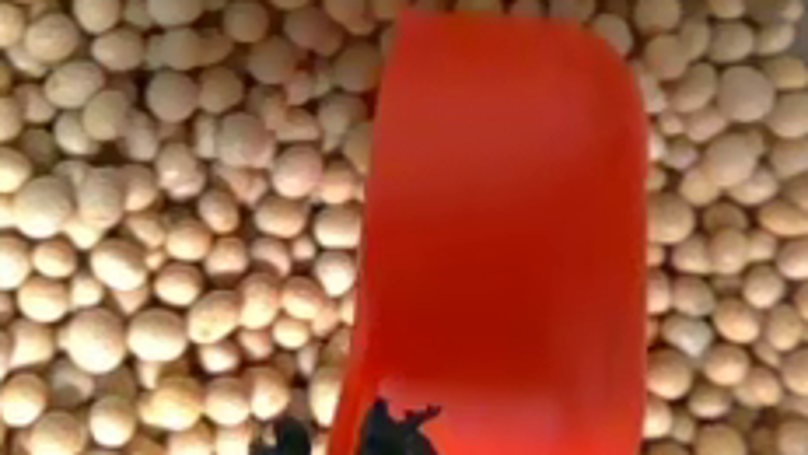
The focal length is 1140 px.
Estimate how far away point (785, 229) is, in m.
0.157
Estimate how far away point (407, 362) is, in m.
0.123
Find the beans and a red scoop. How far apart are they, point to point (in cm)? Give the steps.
Beans: pixel (78, 246), depth ≈ 14.8 cm
Red scoop: pixel (501, 257), depth ≈ 12.7 cm
Difference across the image ≈ 5.1 cm
Depth difference = 14.8 - 12.7 = 2.1 cm
Straight-line distance = √(difference across the image² + depth difference²) = √(5.1² + 2.1²) = 5.5 cm
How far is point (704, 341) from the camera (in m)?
0.161
